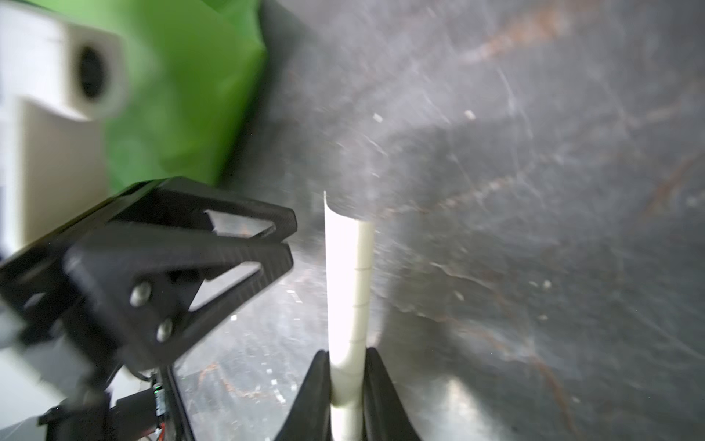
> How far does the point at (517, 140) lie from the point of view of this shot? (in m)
0.085 m
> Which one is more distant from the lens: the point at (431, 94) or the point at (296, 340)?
The point at (296, 340)
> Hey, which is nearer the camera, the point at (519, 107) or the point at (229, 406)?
The point at (519, 107)
